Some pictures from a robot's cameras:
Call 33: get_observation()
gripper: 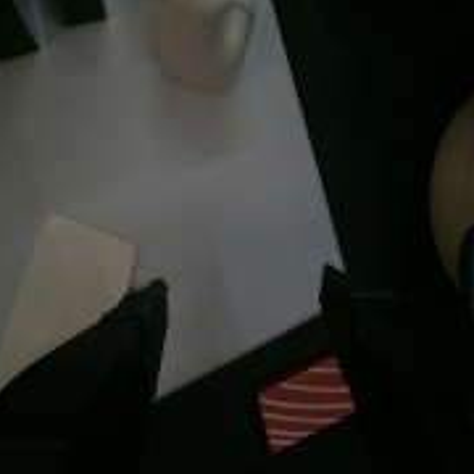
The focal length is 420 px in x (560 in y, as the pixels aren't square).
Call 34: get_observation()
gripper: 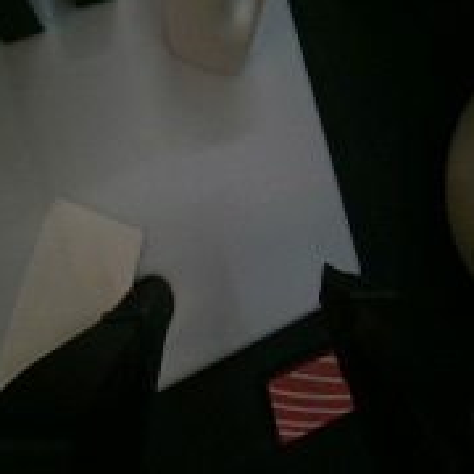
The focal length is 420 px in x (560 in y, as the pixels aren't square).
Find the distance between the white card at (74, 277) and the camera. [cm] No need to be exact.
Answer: 19 centimeters
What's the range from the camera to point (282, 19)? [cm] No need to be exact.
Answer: 22 centimeters
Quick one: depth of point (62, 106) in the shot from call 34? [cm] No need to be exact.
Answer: 20 centimeters
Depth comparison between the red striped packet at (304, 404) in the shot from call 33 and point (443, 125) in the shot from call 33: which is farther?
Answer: Point (443, 125) in the shot from call 33
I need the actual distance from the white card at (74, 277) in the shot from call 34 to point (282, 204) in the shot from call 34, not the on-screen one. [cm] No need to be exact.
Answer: 11 centimeters
